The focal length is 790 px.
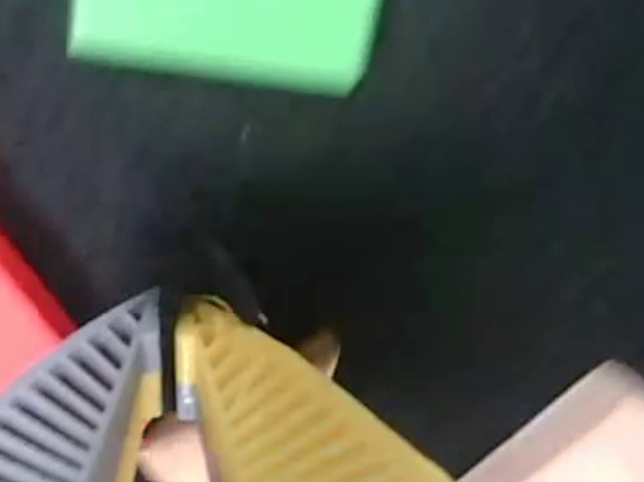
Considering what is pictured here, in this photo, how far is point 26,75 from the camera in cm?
9.2

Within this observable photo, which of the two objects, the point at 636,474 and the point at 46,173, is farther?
the point at 636,474

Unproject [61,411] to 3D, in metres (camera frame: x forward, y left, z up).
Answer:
(0.096, 0.032, -0.021)

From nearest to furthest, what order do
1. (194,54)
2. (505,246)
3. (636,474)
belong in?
(194,54) → (505,246) → (636,474)

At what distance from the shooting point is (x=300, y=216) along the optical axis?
10.7 centimetres

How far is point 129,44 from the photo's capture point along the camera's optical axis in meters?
0.09

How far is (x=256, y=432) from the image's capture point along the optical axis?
0.10 metres

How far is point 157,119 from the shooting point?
9.7 cm

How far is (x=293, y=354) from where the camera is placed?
11.1 centimetres

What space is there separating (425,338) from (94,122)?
0.06m

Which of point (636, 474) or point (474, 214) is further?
point (636, 474)

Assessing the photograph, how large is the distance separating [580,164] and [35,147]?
0.07 meters

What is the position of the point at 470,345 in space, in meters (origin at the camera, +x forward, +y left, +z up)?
(0.120, -0.021, -0.015)

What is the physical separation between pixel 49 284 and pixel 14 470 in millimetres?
29

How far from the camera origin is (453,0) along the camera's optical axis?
9.7 cm

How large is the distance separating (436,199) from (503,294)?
0.061 ft

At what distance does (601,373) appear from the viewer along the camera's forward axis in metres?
0.12

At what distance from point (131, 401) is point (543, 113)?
0.07 metres

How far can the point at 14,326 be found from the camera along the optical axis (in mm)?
107

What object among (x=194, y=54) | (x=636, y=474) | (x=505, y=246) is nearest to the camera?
(x=194, y=54)

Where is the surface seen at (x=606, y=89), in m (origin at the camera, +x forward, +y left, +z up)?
(0.105, -0.035, 0.019)

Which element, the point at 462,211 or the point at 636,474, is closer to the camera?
the point at 462,211

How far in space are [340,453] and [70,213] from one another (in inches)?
1.79
